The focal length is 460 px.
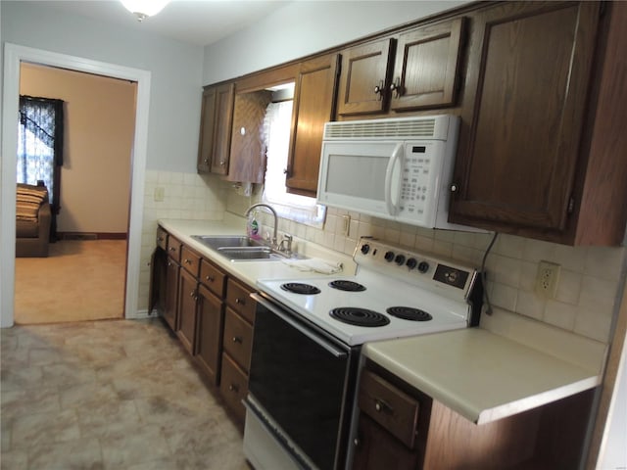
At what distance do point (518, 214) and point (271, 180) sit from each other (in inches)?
88.7

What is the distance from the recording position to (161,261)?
3.78 m

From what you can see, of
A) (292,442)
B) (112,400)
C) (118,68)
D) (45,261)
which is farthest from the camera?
(45,261)

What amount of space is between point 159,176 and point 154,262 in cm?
73

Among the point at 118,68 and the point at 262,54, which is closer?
the point at 262,54

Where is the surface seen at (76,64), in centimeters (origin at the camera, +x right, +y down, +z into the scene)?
(-178, -129, 344)

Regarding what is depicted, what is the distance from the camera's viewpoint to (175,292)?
133 inches

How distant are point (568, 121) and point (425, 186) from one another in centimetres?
48

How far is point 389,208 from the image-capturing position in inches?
66.8

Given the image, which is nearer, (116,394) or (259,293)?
(259,293)

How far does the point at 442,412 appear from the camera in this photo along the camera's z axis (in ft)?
4.17

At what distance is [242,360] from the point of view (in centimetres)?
230

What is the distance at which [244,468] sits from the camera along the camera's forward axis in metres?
2.12

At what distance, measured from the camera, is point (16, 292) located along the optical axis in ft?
14.0

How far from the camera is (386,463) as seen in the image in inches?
53.9

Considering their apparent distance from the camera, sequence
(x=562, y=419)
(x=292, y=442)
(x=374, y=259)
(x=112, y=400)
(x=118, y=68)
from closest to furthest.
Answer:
1. (x=562, y=419)
2. (x=292, y=442)
3. (x=374, y=259)
4. (x=112, y=400)
5. (x=118, y=68)

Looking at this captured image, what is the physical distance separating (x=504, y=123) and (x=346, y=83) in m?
0.92

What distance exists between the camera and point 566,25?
1.25 metres

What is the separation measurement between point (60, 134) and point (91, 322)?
404 centimetres

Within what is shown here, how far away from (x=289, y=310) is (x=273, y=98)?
2.02 m

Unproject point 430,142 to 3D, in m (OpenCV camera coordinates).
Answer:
(0.40, -0.32, 1.56)

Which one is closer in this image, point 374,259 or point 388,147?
point 388,147

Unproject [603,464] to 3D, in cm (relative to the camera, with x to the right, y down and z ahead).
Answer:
(91, 72, 143)
